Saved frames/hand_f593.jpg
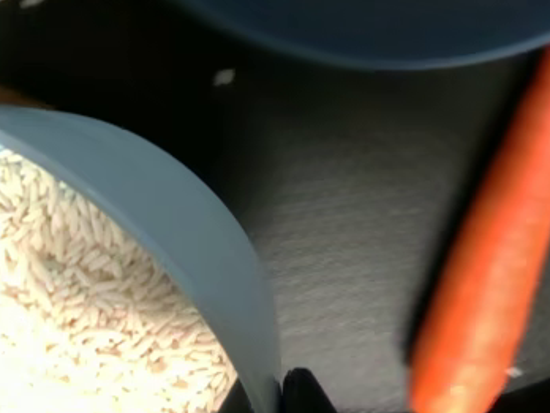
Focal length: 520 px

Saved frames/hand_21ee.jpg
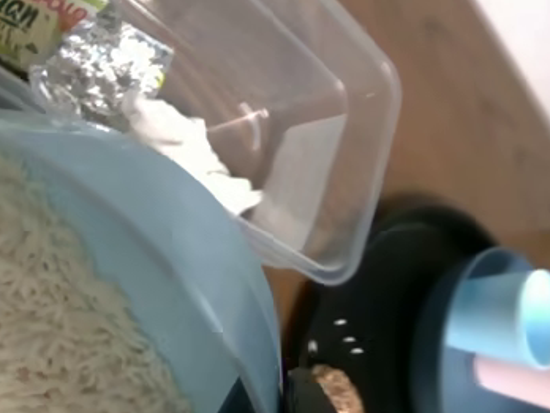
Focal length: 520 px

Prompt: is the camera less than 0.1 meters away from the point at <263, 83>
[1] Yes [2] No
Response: [2]

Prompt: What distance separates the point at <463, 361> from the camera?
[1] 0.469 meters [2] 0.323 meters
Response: [1]

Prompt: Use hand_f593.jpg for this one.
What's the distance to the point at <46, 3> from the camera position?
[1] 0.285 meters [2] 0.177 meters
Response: [2]

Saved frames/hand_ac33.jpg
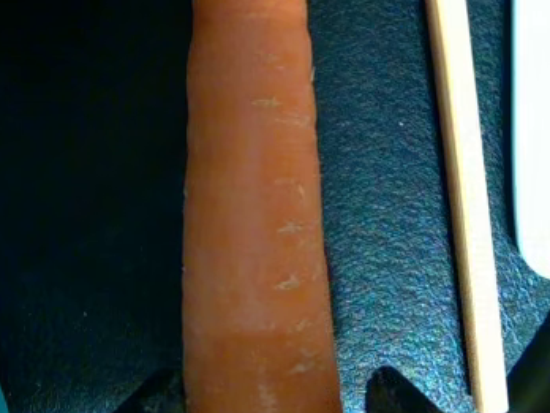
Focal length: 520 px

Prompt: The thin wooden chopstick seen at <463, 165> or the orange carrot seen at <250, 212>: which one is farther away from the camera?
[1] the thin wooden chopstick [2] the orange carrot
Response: [1]

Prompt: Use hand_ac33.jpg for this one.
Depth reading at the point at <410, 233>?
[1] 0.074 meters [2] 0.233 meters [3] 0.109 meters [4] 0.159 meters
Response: [3]

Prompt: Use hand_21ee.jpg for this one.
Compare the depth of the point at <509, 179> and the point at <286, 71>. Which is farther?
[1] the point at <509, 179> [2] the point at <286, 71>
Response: [1]

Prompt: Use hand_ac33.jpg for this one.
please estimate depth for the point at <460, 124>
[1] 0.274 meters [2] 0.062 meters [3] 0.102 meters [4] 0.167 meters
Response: [3]

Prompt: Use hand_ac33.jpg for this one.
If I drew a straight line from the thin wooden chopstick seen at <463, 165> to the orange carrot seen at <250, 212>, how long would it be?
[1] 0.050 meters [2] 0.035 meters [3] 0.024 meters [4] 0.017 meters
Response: [1]

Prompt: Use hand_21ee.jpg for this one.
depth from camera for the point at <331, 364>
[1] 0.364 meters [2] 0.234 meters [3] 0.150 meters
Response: [1]

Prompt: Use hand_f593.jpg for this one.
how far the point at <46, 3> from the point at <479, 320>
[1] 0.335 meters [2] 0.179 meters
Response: [2]

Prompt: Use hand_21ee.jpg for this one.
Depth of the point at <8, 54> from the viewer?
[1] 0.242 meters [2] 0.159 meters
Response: [1]

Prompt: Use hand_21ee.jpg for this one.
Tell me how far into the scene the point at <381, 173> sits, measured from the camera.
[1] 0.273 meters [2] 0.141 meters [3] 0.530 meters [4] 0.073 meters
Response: [1]

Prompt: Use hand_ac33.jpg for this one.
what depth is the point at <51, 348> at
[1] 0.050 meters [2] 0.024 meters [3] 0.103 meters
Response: [3]

